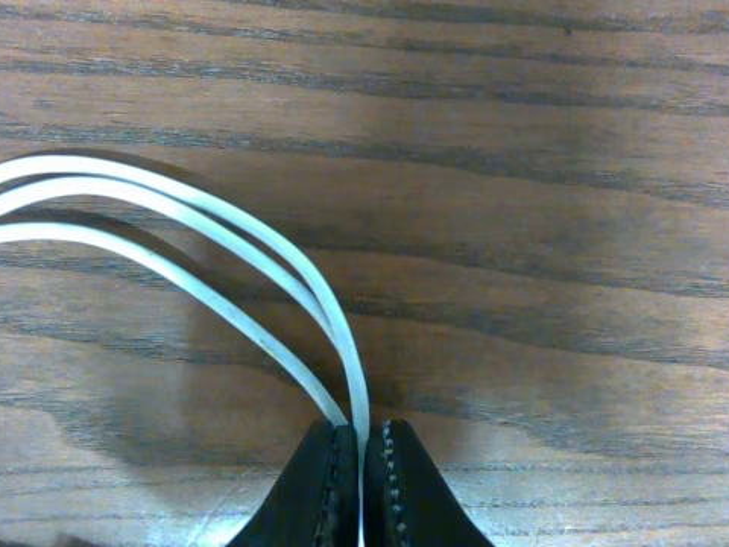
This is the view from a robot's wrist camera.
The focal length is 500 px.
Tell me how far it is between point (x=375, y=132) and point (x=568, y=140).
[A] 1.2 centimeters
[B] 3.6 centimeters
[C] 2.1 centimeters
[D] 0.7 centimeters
B

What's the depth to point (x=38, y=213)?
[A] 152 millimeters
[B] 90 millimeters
B

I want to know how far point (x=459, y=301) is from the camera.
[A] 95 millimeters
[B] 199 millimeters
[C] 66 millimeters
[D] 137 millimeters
A

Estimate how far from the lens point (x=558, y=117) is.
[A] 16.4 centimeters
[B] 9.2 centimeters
B

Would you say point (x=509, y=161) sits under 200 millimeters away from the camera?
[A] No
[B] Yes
B

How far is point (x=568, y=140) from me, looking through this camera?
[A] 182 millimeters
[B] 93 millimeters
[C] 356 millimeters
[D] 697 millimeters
B

